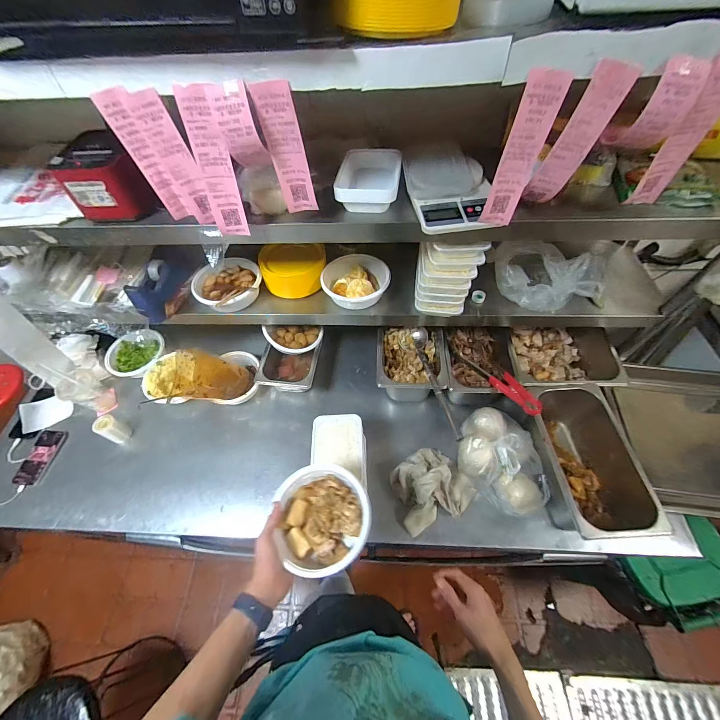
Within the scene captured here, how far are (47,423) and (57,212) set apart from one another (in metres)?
0.630

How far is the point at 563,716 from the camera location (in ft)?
3.863

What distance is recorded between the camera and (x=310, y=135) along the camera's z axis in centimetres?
74.6

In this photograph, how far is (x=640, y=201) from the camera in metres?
0.538

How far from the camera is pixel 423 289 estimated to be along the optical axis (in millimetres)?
717

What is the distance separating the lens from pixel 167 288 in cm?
79.0

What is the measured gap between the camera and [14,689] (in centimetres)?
105.3

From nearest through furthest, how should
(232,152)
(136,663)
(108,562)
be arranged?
(232,152) → (136,663) → (108,562)

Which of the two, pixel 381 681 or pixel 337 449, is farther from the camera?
pixel 337 449

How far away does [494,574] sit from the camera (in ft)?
4.426

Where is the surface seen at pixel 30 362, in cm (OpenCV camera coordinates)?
(-82.8, 0.5, 81.1)

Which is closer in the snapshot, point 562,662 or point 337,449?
point 337,449

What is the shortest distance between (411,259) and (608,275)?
53.7cm

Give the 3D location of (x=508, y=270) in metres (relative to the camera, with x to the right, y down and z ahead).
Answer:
(0.356, -0.215, 0.774)

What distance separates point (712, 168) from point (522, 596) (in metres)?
1.518

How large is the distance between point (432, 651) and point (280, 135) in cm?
169.5

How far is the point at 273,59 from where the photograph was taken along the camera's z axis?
416 millimetres

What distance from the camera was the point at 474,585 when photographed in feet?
1.778

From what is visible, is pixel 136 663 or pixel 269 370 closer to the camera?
pixel 269 370

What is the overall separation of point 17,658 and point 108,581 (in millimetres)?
315

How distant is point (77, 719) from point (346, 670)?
1045 millimetres

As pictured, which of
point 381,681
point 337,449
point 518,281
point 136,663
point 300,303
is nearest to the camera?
point 381,681

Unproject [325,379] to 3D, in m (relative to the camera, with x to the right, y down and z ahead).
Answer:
(-0.105, 0.060, 0.989)
